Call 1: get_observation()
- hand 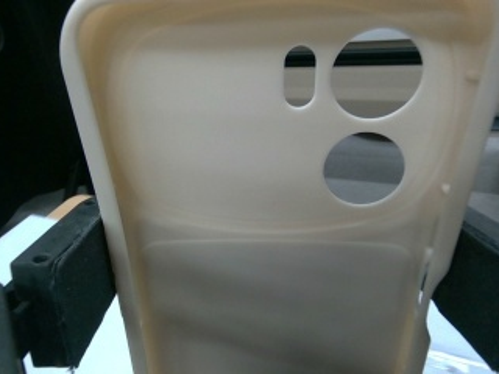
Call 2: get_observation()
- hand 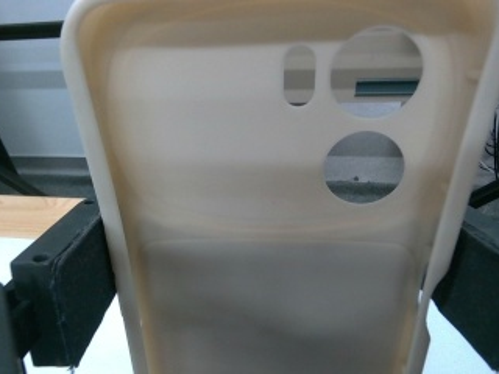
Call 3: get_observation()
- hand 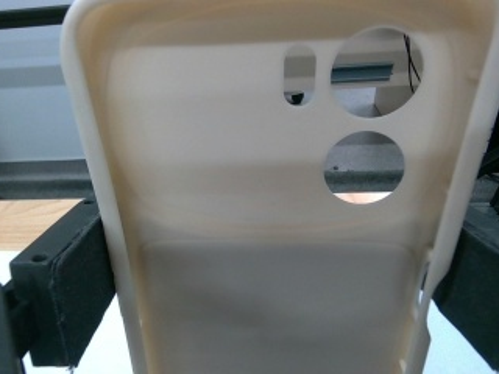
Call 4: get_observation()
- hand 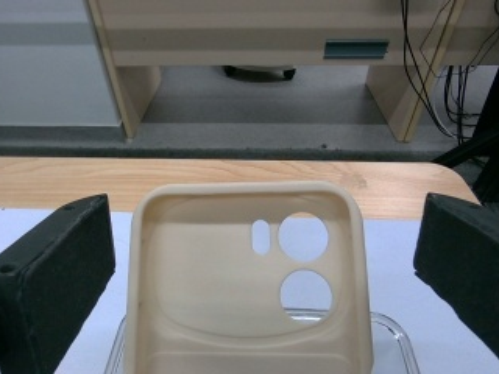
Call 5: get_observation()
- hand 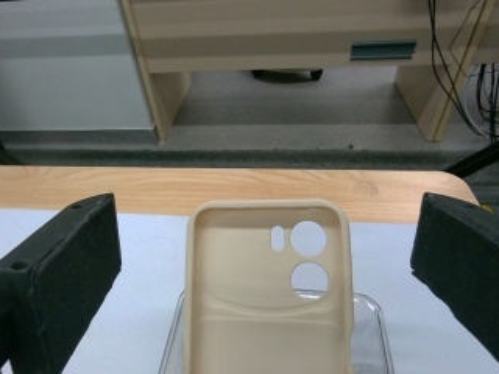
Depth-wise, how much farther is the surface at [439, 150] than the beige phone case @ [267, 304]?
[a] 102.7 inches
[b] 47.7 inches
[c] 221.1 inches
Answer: b
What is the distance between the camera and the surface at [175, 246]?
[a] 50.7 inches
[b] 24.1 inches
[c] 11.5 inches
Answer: c
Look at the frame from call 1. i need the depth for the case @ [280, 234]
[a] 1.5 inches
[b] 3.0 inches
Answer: b
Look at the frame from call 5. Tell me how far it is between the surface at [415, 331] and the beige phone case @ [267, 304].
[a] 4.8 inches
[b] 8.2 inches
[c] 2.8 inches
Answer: a
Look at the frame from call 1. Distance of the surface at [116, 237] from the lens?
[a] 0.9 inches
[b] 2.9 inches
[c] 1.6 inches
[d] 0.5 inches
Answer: b
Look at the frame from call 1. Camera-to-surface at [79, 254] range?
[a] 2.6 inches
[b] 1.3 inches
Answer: a
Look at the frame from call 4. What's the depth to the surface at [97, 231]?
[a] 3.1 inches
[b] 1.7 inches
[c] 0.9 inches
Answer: a
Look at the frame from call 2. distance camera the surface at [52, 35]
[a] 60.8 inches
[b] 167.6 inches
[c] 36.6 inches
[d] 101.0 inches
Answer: c
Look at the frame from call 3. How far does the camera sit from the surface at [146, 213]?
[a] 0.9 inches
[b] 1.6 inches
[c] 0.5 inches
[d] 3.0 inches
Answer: d
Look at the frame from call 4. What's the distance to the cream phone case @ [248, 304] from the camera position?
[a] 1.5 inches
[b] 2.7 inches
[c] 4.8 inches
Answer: c
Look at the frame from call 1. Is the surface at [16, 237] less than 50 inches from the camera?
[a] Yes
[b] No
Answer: a
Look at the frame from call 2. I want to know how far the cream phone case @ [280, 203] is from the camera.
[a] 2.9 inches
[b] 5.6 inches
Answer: a
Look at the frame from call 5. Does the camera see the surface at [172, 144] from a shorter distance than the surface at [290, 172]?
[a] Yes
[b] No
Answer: b
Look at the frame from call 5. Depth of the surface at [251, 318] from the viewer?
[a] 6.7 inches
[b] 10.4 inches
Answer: a
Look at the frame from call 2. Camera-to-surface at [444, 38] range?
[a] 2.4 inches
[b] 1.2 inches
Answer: a
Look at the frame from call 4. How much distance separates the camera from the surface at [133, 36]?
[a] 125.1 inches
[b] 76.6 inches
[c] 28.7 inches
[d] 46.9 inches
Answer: d
